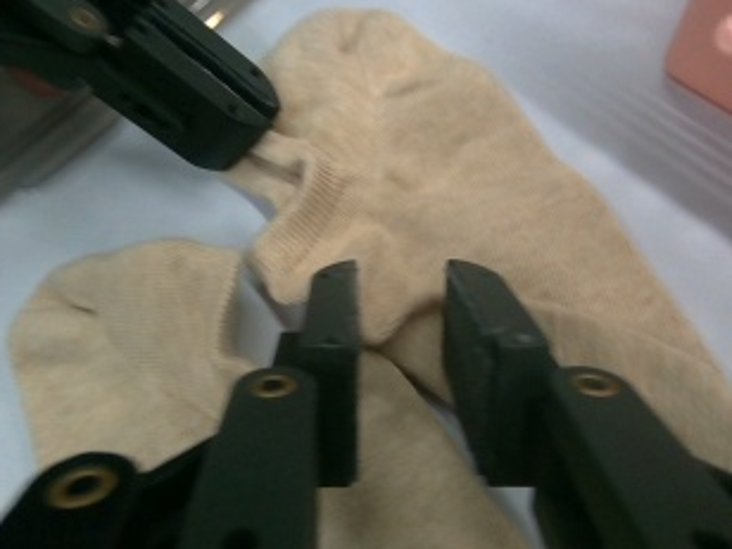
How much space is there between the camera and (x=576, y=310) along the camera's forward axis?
0.098m

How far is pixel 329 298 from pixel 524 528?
6.0 centimetres

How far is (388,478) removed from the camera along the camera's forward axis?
0.093 metres

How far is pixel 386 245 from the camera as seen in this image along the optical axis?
4.44 inches

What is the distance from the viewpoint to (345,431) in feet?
0.236

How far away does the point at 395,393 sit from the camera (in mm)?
98

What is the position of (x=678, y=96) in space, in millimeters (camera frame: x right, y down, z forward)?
(85, -48, 140)

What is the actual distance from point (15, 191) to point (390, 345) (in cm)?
13.4

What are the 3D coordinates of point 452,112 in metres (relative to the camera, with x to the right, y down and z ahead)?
(0.021, -0.040, 0.128)

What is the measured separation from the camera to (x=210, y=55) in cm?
12.9

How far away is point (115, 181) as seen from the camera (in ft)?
0.511

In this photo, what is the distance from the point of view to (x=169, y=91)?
122mm

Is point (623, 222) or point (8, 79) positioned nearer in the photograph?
point (623, 222)

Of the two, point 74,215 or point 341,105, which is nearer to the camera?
point 341,105

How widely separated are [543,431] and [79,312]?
0.114m

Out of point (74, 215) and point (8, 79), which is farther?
point (8, 79)

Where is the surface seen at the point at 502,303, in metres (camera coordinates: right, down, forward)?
(0.022, 0.005, 0.082)

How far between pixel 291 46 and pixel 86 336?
0.320ft

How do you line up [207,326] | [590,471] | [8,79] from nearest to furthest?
[590,471], [207,326], [8,79]

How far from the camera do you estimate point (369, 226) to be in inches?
4.56

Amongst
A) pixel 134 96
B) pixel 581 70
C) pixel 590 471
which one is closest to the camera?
pixel 590 471

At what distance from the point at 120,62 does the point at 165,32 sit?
1.5 centimetres

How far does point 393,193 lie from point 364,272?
0.022 metres
